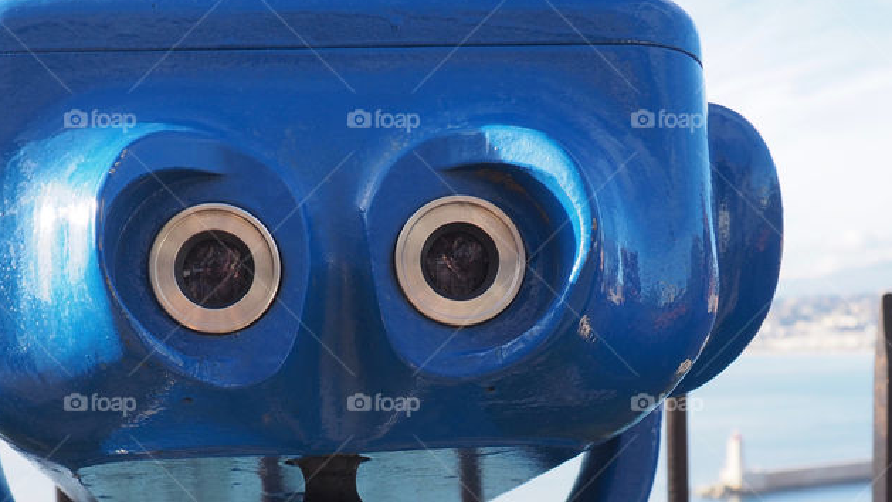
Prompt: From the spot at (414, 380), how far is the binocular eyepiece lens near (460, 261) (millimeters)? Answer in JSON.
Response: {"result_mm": 45}

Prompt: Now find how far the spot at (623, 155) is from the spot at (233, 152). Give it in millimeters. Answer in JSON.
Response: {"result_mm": 137}

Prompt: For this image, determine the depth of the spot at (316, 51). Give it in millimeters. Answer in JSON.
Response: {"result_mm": 687}

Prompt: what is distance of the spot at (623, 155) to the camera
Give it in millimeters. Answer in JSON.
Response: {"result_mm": 691}

